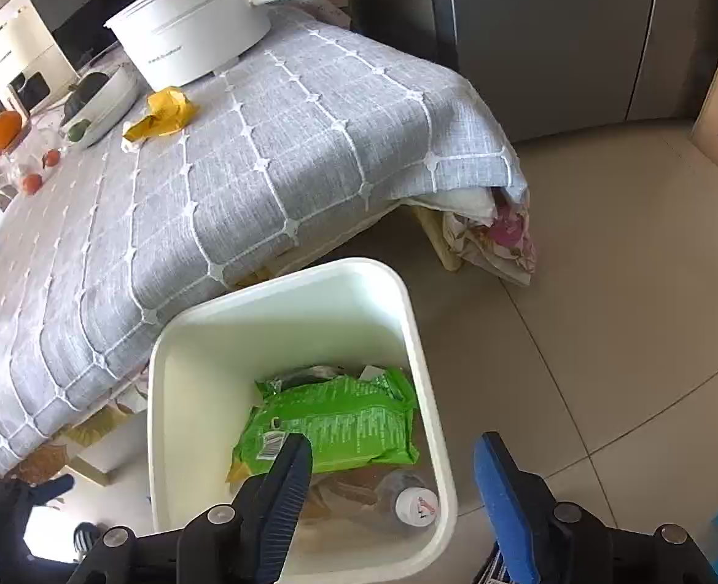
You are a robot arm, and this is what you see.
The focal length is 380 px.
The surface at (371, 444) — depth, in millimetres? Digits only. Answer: 292
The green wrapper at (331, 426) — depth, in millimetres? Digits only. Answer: 317
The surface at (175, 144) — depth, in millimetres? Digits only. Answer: 375
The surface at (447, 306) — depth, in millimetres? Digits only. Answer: 536
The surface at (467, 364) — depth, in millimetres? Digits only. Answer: 487
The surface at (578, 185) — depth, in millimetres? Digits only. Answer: 594
